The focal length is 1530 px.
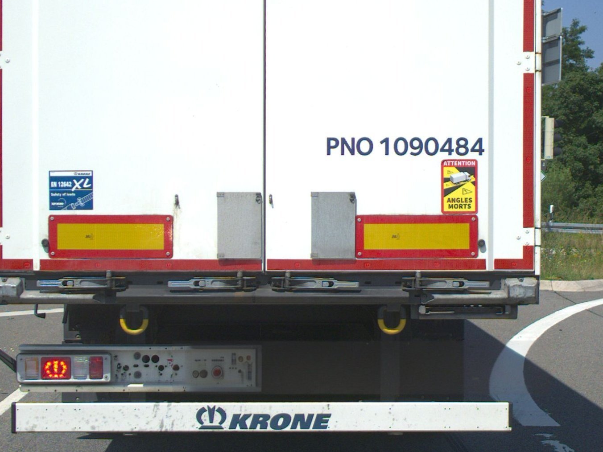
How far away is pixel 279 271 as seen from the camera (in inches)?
274

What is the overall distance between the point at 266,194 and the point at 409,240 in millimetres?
793

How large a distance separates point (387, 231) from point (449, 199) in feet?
1.83

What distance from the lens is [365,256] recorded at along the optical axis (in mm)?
7014

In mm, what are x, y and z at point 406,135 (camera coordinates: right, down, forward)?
(507, -435, 7419)

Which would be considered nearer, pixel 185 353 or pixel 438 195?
pixel 438 195

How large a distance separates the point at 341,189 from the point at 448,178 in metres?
0.54

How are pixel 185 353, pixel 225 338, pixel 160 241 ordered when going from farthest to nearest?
pixel 225 338
pixel 185 353
pixel 160 241

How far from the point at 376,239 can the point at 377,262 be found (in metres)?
0.10

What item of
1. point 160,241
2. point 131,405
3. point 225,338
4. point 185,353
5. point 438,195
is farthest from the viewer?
point 225,338

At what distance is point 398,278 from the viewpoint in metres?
6.97

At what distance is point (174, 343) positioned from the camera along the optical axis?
9.53 meters

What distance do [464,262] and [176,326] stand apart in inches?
98.8

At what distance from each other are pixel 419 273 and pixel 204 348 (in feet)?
10.8

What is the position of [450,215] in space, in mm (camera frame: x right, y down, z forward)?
(708, -48, 7278)

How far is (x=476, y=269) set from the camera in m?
7.01

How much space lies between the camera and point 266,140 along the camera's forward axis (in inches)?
286

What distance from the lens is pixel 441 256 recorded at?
6.99m

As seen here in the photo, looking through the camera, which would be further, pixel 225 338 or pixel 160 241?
pixel 225 338

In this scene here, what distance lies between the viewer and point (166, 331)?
8.71 m

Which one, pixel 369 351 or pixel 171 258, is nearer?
pixel 171 258

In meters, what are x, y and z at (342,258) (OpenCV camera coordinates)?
(0.20, 0.15, 7.29)

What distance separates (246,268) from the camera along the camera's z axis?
6973 millimetres
